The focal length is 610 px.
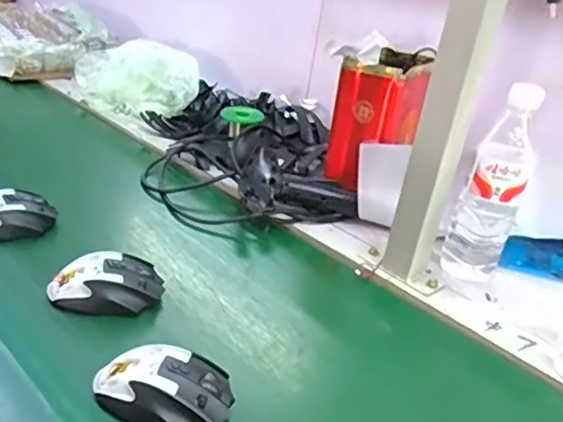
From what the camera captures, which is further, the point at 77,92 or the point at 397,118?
the point at 77,92

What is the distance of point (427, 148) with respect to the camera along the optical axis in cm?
66.5

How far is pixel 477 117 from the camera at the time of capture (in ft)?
2.866

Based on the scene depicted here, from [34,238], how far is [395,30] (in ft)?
2.302

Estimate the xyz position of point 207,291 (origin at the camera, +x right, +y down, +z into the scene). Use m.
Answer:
(-0.082, 0.089, 0.667)

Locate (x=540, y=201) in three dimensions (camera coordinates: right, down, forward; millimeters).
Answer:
(338, -11, 860)

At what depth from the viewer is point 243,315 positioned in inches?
25.04

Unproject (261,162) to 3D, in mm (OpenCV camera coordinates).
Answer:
(-29, -66, 843)

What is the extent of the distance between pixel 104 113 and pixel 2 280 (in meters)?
0.517

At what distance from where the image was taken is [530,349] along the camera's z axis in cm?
64.8

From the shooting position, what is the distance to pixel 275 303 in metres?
0.666

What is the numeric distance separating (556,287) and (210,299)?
1.379 feet

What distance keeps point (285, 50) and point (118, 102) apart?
0.547m

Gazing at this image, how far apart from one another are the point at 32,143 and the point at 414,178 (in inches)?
32.71

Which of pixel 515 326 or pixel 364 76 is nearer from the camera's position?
pixel 515 326

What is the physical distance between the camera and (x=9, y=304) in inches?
23.96

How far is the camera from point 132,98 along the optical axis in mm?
1081

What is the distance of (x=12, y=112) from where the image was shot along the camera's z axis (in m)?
1.224

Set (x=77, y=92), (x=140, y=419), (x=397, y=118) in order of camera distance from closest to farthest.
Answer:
1. (x=140, y=419)
2. (x=397, y=118)
3. (x=77, y=92)

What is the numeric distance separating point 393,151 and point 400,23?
38.4 cm

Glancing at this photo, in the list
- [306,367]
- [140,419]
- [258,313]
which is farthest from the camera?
[258,313]

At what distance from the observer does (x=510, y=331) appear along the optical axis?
67.1 cm
